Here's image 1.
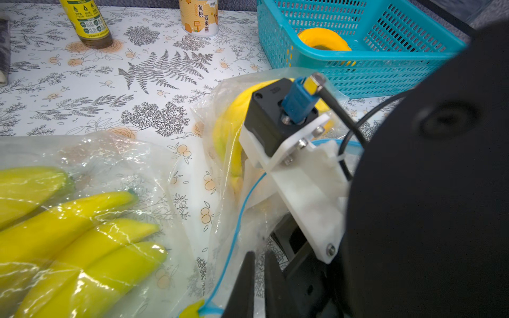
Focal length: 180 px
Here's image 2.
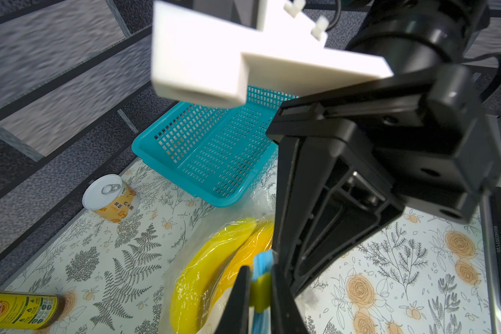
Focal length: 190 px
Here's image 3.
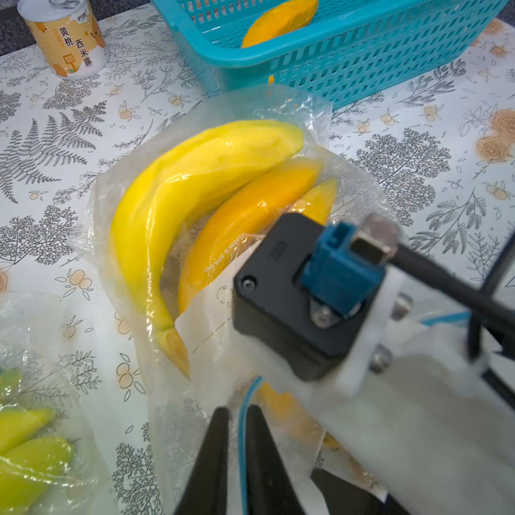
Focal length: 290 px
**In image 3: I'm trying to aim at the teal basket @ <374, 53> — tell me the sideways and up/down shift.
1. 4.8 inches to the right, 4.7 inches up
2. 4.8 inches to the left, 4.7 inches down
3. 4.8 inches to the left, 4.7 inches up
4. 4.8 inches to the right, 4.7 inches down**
1. 4.8 inches to the right, 4.7 inches up

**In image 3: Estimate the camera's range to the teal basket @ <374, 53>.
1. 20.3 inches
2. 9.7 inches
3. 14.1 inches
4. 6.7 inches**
2. 9.7 inches

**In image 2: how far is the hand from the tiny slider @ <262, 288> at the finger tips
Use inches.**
0.4 inches

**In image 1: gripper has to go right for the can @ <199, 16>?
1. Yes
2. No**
2. No

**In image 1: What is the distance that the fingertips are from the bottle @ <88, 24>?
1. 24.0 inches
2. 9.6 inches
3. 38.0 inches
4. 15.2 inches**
4. 15.2 inches

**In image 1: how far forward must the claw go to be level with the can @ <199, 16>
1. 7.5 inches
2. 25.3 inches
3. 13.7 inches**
3. 13.7 inches

